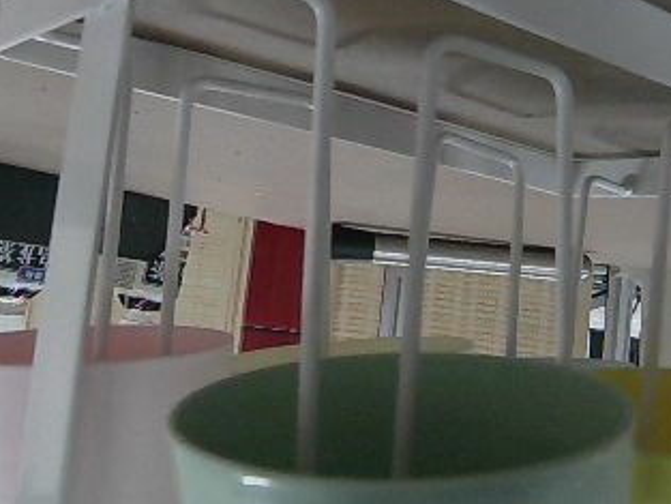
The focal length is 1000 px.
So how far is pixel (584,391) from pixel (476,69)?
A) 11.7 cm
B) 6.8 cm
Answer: A
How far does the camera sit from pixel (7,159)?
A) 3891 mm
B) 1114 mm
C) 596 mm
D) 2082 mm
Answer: C
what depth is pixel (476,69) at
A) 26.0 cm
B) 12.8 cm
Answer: A
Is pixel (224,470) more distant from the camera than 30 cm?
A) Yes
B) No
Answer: B
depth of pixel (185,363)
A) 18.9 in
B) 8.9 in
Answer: B
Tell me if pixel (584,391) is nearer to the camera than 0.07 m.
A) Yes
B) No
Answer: B
